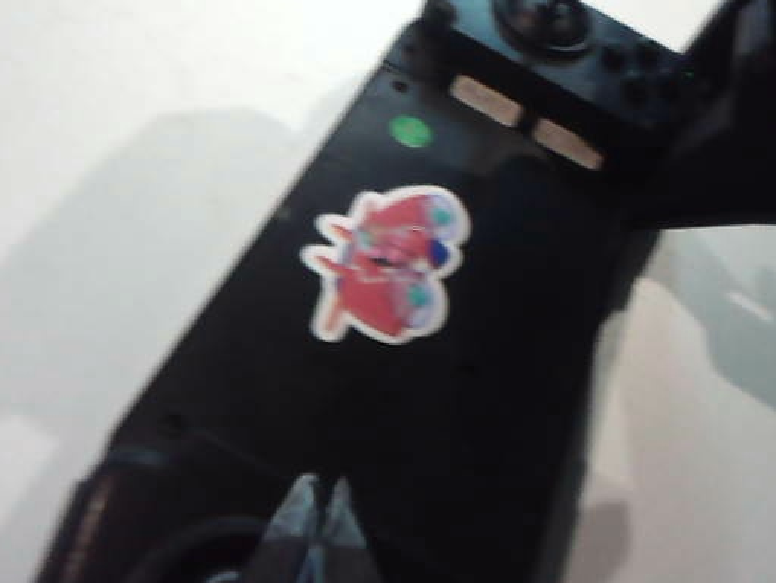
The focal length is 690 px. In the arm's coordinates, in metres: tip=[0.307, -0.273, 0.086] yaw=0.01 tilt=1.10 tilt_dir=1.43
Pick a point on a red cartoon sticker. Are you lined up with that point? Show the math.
Red cartoon sticker: at (398, 238)
Where the gripper would land if lowered straight down: (262, 566)
Gap right in the picture ≈ 0.019 m
Gap up in the picture ≈ 0.066 m
Picture right, in the arm's axes = (cos(yaw), sin(yaw)) = (cos(0.01), sin(0.01)) = (1.000, 0.010)
Picture up, in the arm's axes = (-sin(yaw), cos(yaw)) = (-0.010, 1.000)
Move = gap right × picture right + gap up × picture up = 0.019 × (1.000, 0.010) + 0.066 × (-0.010, 1.000) = (0.018, 0.066) m
Goal = tip + move = (0.307, -0.273) + (0.018, 0.066) = (0.325, -0.207) m
Length of the move = √(0.018² + 0.066²) = 0.068 m
Lined up (within 0.02 m)? 0.068 ≥ 0.02, so no
